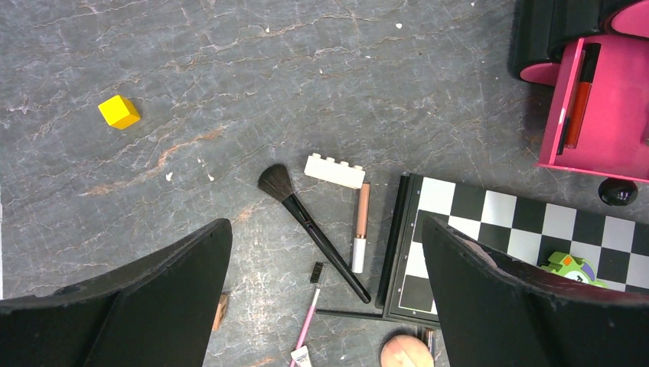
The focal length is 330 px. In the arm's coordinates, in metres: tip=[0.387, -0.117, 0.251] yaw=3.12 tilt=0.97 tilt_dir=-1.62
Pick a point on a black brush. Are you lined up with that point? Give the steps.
Black brush: at (273, 183)
Going straight down, the gripper lands at: (317, 218)
Error right in the image ≈ -0.049 m
Error up in the image ≈ 0.038 m
Image right, in the arm's axes = (cos(yaw), sin(yaw)) = (cos(3.12), sin(3.12)) = (-1.000, 0.022)
Image up, in the arm's axes = (-sin(yaw), cos(yaw)) = (-0.022, -1.000)
Move = error right * image right + error up * image up = -0.049 * (-1.000, 0.022) + 0.038 * (-0.022, -1.000) = (0.048, -0.039) m
New position = tip + move = (0.387, -0.117) + (0.048, -0.039) = (0.435, -0.156) m
Length of the move = sqrt(0.048^2 + (-0.039)^2) = 0.062 m
Lined up (within 0.02 m)? 0.062 >= 0.02, so no
